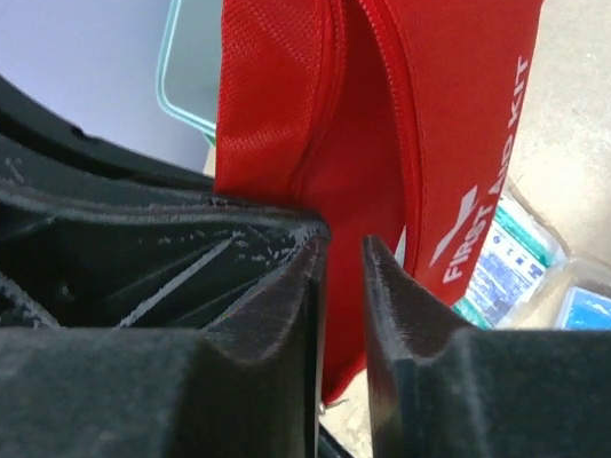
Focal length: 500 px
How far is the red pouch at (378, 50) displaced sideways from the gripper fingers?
Right by 0.9 cm
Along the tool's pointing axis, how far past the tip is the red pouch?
2.7 cm
